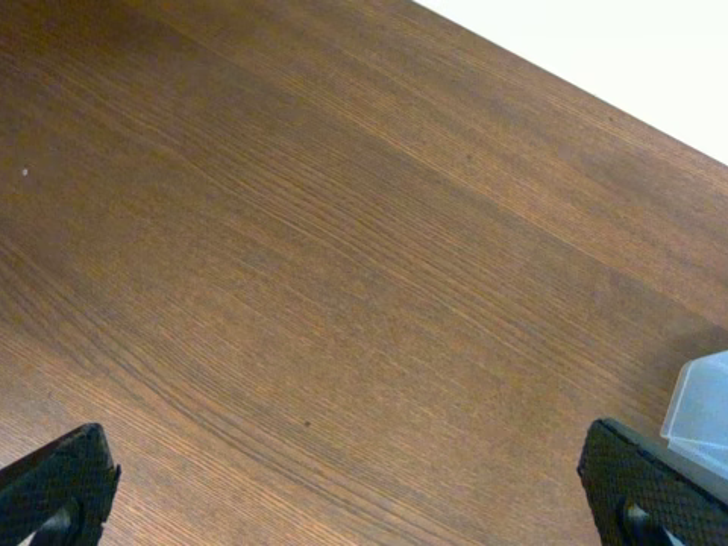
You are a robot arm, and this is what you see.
what is distance between the point at 288,167 and the point at 73,382
(in mm) Just the number.

229

Calculate the distance from the point at 322,340 to the point at 267,511. (in mm) Just the number.

124

Looking at this photo, is the point at 288,167 farther from the camera than the point at 73,382? True or false?

true

How far is the point at 267,511 from me, looking through this camera? (in mm) Just the number.

337

the depth at the point at 85,290? (in mm) Just the number.

364

